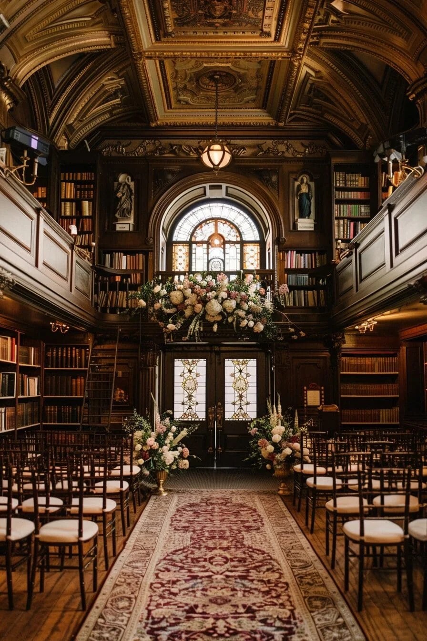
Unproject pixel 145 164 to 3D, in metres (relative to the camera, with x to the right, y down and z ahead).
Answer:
(-1.38, -3.15, 11.23)

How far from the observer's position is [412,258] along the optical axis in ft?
19.7

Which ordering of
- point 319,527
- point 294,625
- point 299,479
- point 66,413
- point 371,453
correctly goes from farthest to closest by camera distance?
point 66,413 → point 299,479 → point 319,527 → point 371,453 → point 294,625

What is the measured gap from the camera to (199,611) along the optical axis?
3.91 meters

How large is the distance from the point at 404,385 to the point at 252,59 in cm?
623

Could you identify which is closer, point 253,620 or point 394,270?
point 253,620

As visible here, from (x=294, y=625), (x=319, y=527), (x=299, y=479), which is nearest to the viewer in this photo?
(x=294, y=625)

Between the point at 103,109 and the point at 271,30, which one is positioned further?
the point at 103,109

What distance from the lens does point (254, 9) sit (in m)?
7.79

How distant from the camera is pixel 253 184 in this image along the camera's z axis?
11109 mm

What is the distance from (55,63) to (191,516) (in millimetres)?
7573

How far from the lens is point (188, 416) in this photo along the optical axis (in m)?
10.8

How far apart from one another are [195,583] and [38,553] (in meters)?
1.25

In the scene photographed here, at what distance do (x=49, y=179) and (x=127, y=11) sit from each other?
3.66m

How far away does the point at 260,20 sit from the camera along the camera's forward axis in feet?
26.3

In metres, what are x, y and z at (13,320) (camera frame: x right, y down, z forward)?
(-3.12, 0.00, 8.71)

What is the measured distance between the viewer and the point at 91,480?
5.37 metres

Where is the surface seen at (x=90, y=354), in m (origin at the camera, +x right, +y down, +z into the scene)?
(-2.26, 0.62, 10.24)

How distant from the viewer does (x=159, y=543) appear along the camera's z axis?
561 centimetres

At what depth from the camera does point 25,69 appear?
7.65 m

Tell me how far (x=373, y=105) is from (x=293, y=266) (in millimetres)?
3161

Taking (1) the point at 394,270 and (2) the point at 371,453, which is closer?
(2) the point at 371,453

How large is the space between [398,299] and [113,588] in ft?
14.7
